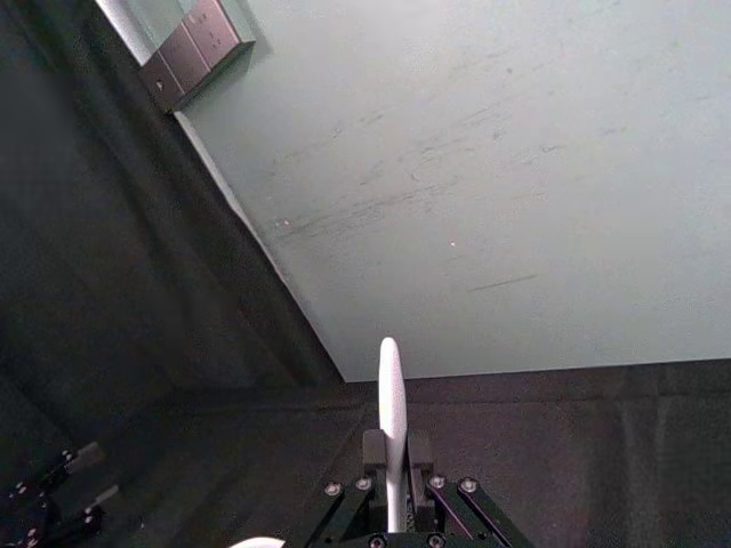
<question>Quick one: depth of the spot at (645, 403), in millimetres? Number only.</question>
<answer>331</answer>
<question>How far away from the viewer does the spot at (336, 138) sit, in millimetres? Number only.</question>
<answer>770</answer>
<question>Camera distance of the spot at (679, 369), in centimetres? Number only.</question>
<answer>34.3</answer>
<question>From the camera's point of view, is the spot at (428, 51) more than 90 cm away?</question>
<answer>no</answer>
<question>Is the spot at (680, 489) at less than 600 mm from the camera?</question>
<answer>yes</answer>
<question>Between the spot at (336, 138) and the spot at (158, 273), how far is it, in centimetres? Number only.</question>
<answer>46.2</answer>
